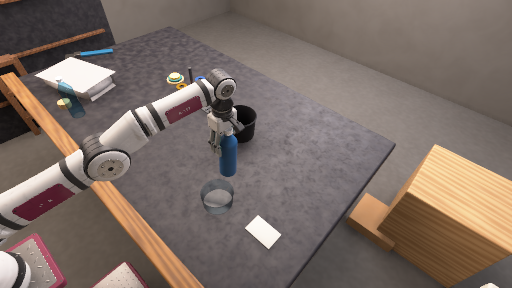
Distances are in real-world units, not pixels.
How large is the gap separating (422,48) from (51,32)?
387.0 centimetres

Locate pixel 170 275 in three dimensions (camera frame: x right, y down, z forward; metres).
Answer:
(-0.319, 0.491, 1.000)

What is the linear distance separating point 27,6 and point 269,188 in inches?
96.46

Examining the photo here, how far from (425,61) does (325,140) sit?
8.294ft

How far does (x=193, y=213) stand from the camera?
1.217m

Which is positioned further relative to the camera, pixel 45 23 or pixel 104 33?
pixel 104 33

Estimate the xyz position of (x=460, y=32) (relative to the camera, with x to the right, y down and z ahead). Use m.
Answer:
(2.191, -1.195, 2.868)

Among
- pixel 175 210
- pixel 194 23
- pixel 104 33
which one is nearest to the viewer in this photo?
pixel 175 210

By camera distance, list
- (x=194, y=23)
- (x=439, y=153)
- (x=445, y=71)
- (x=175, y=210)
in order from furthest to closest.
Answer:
(x=194, y=23), (x=445, y=71), (x=439, y=153), (x=175, y=210)

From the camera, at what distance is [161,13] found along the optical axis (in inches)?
157.72

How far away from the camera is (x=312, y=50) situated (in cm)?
403.5

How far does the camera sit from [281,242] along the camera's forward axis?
114.1cm

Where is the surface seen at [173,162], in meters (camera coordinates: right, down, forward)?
(-0.436, 0.098, 1.416)

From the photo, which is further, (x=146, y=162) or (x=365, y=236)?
(x=365, y=236)

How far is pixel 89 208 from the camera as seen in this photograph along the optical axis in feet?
6.840

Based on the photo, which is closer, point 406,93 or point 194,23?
point 406,93

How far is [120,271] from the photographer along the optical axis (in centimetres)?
155.7

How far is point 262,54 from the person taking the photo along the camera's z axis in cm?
388.4

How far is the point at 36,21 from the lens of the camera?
2.232m

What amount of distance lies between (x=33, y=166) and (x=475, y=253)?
3312mm

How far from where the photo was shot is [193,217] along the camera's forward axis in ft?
3.949

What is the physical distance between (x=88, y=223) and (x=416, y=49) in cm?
383.7

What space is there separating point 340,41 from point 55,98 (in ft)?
11.397
